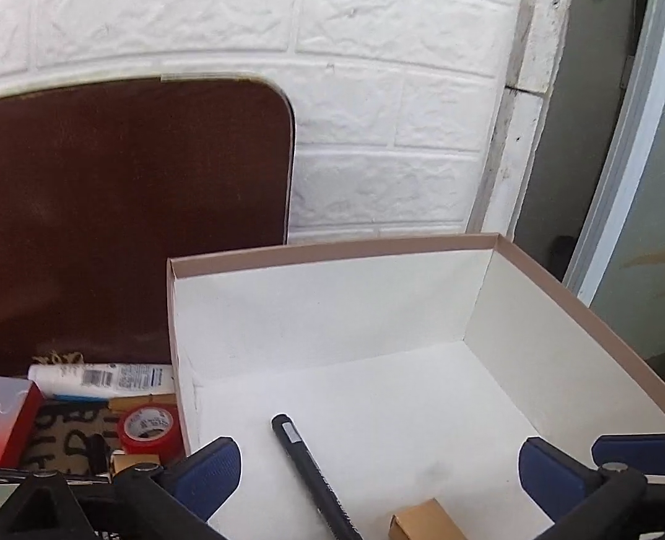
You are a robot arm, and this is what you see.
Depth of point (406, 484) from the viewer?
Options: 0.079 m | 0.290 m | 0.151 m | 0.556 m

0.290 m

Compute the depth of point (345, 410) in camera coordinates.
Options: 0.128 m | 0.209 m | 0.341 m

0.341 m

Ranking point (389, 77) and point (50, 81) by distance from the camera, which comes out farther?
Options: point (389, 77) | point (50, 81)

point (389, 77)

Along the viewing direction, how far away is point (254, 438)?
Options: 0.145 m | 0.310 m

0.310 m

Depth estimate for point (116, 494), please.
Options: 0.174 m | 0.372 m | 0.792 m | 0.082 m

0.082 m

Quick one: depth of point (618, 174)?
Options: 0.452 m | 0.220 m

0.452 m

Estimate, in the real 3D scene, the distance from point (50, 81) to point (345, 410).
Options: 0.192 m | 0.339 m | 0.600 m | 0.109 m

0.339 m

